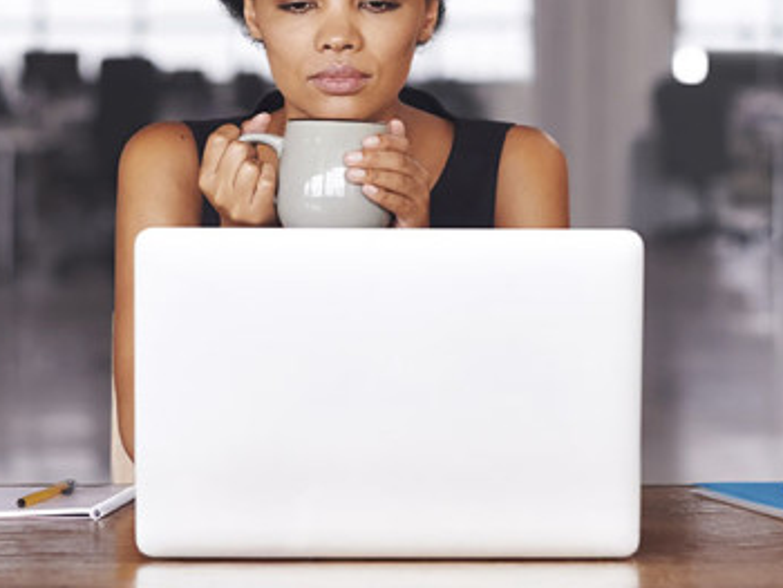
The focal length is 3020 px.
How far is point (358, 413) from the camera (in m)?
2.03
